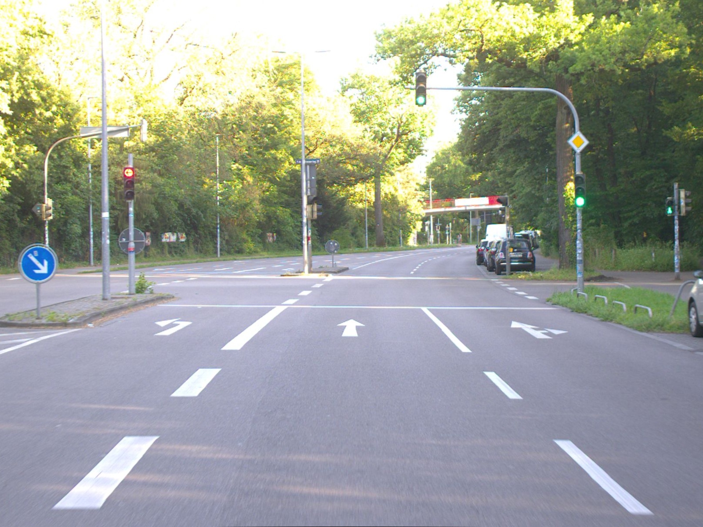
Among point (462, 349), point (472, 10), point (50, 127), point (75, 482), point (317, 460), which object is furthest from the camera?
point (50, 127)

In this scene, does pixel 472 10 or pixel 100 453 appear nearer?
pixel 100 453

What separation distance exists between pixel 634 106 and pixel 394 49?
16966mm

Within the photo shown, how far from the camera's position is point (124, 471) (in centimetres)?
987

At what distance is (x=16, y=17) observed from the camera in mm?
57951

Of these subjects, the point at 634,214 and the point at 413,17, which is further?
the point at 634,214

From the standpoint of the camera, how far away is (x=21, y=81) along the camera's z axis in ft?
201

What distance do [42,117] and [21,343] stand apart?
47.7 metres

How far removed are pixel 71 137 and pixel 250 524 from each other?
6148 cm

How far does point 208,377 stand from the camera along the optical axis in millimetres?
16607

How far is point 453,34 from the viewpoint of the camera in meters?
51.3

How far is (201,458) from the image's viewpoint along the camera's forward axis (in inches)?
418

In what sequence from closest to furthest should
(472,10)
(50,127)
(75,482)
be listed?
1. (75,482)
2. (472,10)
3. (50,127)

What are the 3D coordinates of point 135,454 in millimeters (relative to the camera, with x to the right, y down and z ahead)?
(-1530, 1344, 10661)

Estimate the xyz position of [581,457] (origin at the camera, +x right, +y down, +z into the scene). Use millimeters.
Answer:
(1639, 1374, 10758)

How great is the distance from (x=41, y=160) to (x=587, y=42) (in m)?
25.0

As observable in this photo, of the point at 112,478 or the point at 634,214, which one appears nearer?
the point at 112,478

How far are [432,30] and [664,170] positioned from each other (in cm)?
1600

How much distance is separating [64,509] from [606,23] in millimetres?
50745

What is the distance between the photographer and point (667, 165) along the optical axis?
6711 centimetres

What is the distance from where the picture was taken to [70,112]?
65985 mm

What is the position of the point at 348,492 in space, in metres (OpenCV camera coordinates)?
(-0.02, 1.39, 9.20)

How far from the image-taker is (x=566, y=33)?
2057 inches
